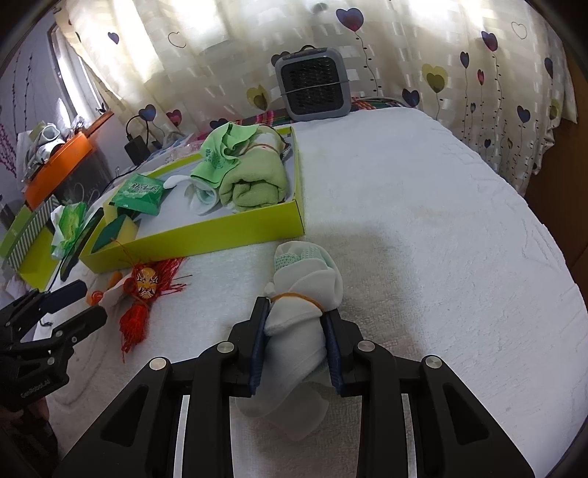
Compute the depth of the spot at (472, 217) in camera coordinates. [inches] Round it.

about 6 inches

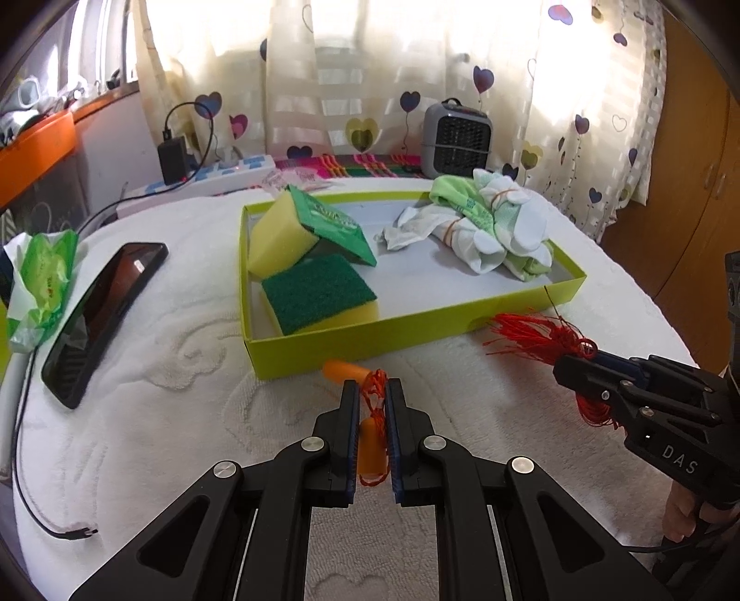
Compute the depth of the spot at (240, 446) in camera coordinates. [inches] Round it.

about 5 inches

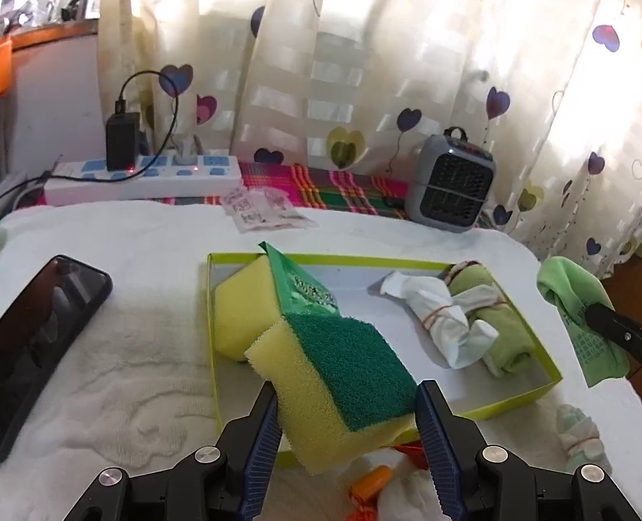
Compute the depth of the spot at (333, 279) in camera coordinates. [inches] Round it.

about 11 inches

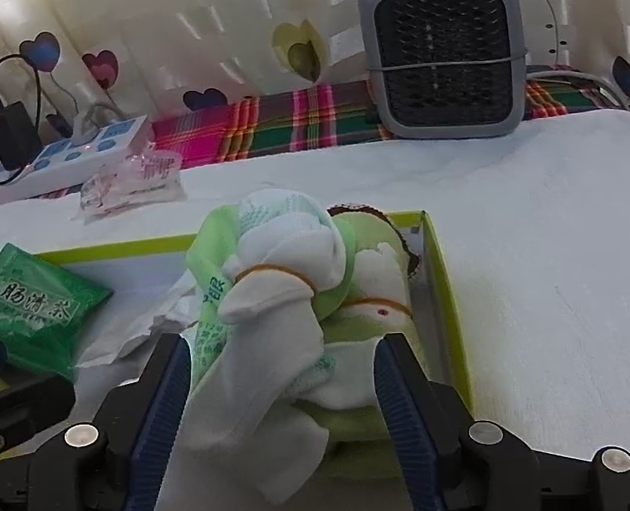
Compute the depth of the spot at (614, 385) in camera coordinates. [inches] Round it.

about 6 inches

